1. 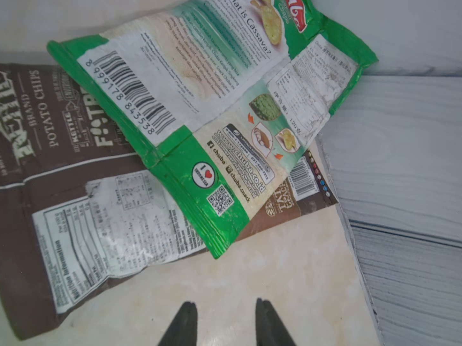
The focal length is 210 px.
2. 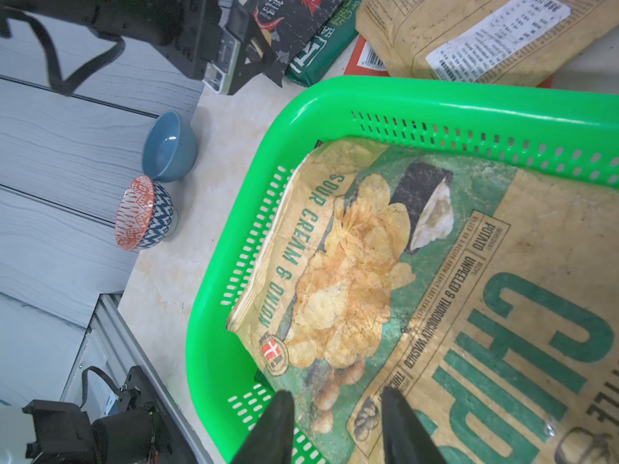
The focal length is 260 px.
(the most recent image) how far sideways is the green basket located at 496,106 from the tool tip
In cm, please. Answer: 8 centimeters right
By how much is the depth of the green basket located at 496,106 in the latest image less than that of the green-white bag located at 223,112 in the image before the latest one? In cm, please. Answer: 6 centimeters
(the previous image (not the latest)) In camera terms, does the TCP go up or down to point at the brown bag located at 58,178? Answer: Up
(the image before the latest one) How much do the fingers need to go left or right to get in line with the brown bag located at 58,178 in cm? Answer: 11 centimeters left
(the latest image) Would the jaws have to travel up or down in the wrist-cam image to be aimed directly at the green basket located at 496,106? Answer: Up
